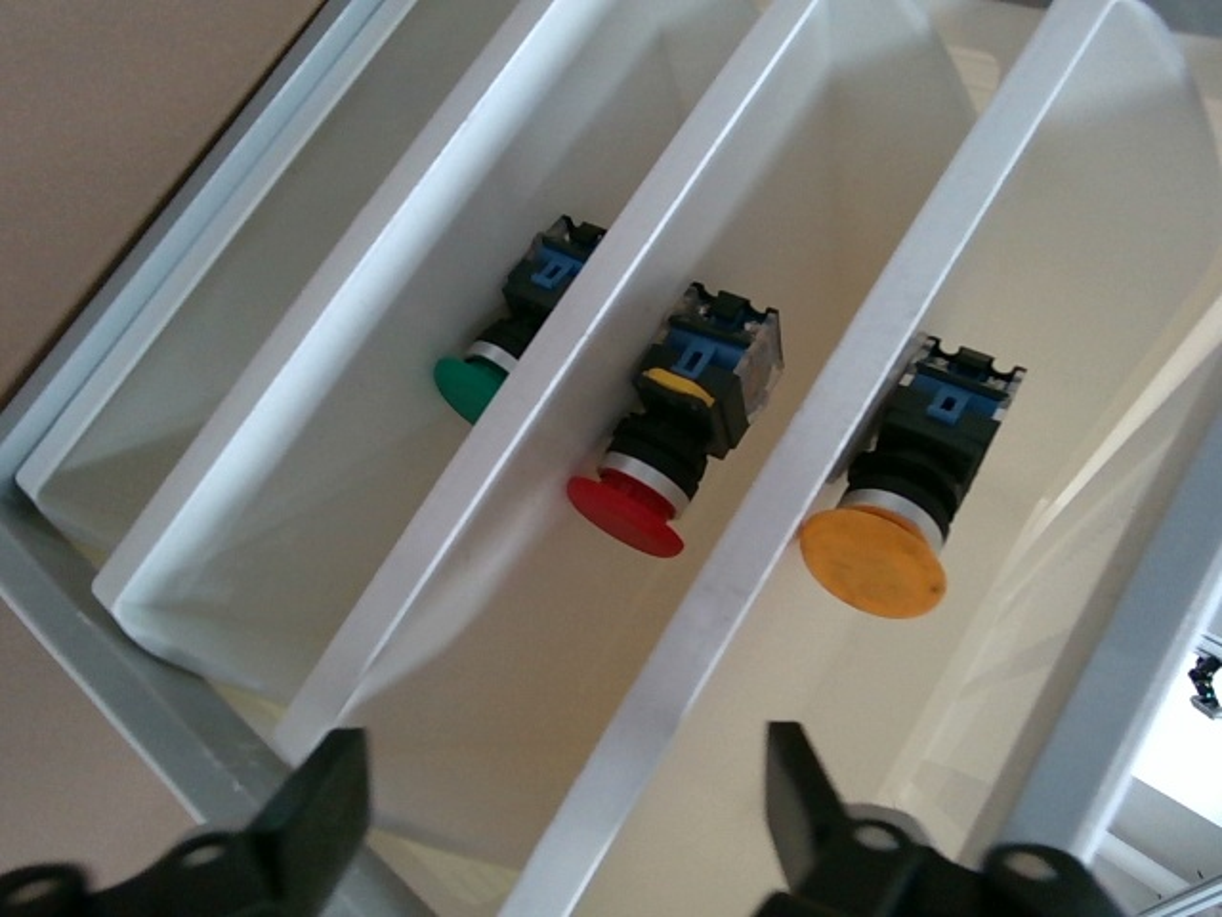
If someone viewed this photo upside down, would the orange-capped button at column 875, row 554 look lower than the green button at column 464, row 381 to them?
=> No
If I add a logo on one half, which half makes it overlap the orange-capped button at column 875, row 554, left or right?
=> Right
